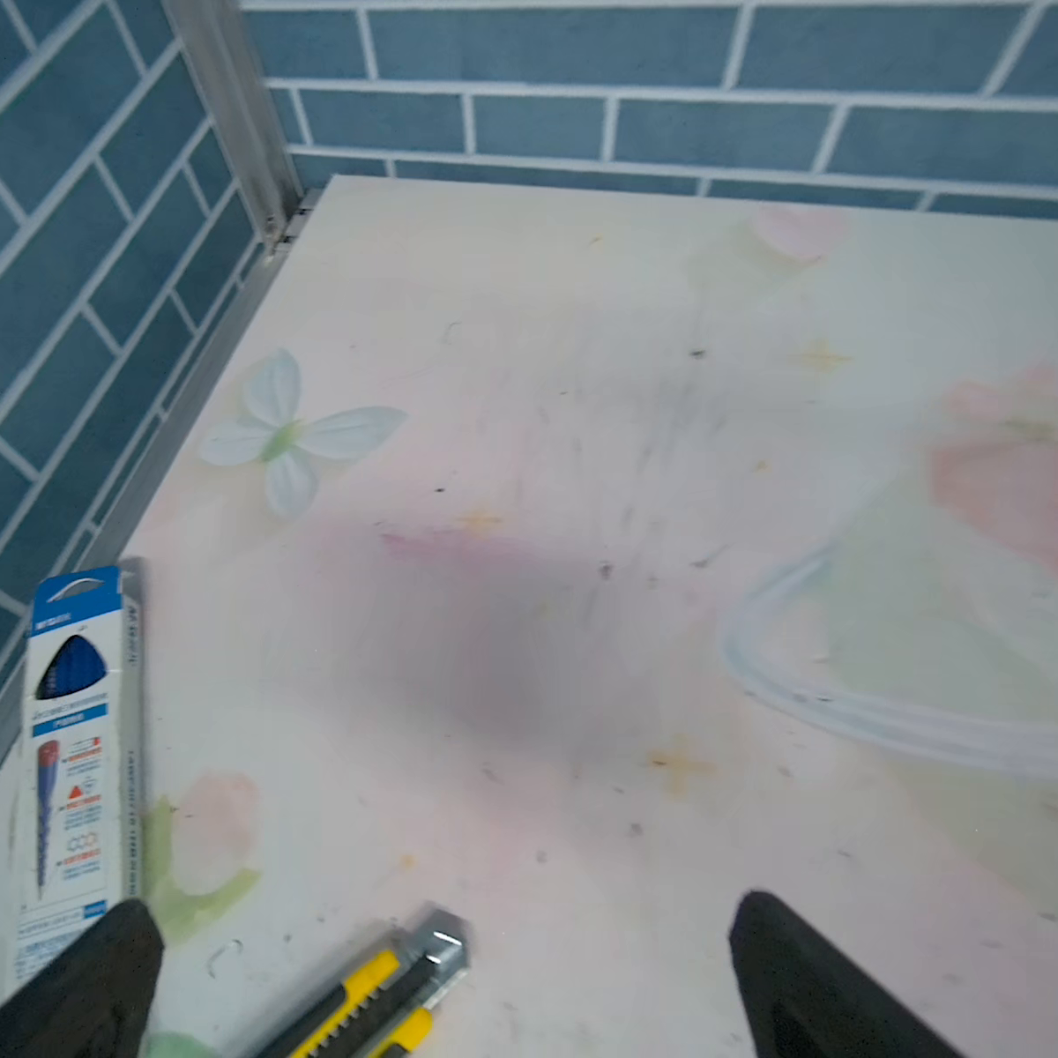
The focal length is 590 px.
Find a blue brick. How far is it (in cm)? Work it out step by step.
Location: (588, 46)
Edge pixels: (375, 46), (728, 46)
Size in the image = 728 - 375 = 353 px
Real size: about 21.3 cm
Depth = focal length * real size / size in the image = 590 * 21.3 / 353 = 35.6 cm
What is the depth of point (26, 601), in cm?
35.3
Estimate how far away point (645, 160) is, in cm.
38.7
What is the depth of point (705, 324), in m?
0.34
